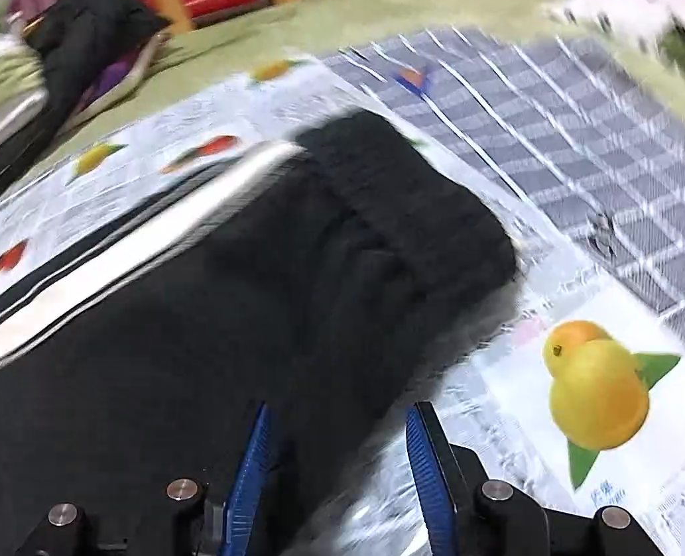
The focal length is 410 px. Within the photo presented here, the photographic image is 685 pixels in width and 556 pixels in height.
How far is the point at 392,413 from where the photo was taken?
0.169 metres

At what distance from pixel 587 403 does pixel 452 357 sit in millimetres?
69

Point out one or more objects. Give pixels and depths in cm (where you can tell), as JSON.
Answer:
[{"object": "gathered waistband", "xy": [396, 201]}, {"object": "grey checked cloth", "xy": [595, 148], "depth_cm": 28.2}]

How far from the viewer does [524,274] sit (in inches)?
8.36

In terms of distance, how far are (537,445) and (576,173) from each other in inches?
8.42

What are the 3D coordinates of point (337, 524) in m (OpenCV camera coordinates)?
(-0.002, 0.098, 0.142)

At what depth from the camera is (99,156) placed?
0.435m

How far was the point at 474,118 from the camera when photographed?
331 millimetres

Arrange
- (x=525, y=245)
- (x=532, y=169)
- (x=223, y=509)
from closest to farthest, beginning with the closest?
(x=223, y=509) < (x=525, y=245) < (x=532, y=169)

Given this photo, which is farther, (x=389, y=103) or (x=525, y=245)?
(x=389, y=103)

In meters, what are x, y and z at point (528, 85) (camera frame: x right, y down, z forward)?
(0.184, -0.196, 0.347)

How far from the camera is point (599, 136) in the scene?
0.293 meters

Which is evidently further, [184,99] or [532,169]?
[184,99]

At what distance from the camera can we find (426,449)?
0.096 meters

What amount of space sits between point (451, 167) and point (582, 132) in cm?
13.8

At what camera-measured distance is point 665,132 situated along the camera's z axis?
0.264m

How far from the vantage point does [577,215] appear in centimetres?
23.7

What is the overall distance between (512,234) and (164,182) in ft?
0.993
